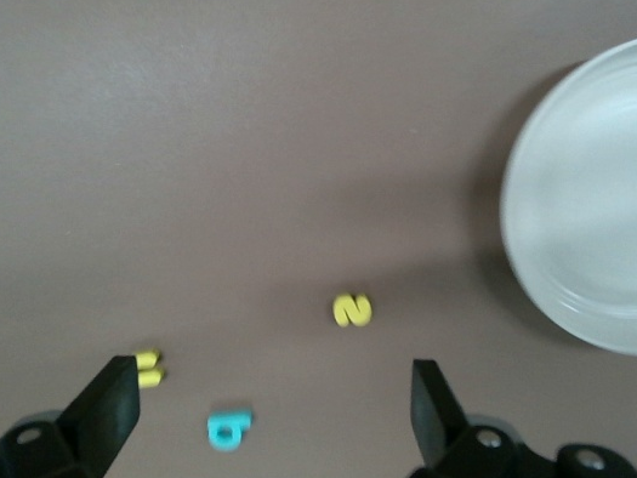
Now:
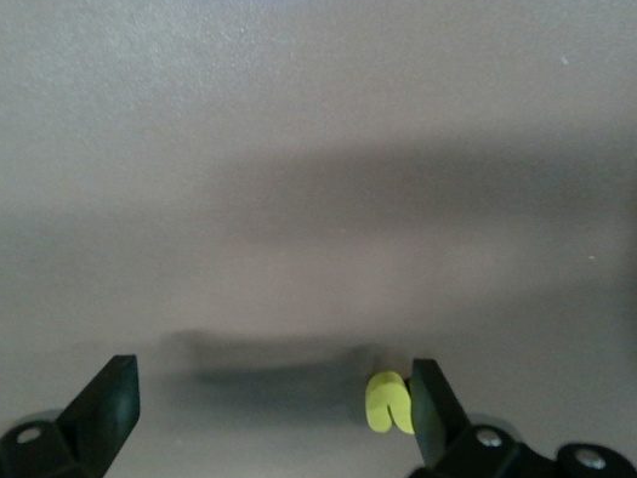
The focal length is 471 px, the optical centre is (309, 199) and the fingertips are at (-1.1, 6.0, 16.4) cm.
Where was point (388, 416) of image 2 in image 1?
[346, 316]
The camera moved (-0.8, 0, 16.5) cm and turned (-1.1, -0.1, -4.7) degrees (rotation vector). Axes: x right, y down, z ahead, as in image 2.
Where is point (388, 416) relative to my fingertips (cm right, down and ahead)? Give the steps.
Same point in image 1: (346, 316)
Lens distortion: small
With the camera's turn undone = (346, 316) rotated by (1.1, 0.1, 4.7) degrees = (337, 309)
Disparity in y = 309 - 416 = -107 px
Pixels from centre = 309 - 199 = 110 px
Depth = (focal length * move down - pixels from centre * move ahead) / disparity = (471 * 0 - 110 * 16.5) / (-107) = (0 - 1815) / (-107) = -1815 / (-107) = 17.0 cm
Right of the camera = (x - centre x) * depth / focal length = (388 - 309) * 17.0 / 471 = 2.9 cm
Down from the camera = (y - centre y) * depth / focal length = (416 - 199) * 17.0 / 471 = 7.8 cm
From the fingertips = (right, down, depth) - fingertips = (2.9, 7.8, 17.0) - (-1.1, 6.0, 16.4) = (4.0, 1.8, 0.6) cm
If I closed now, would that point be between the fingertips? no
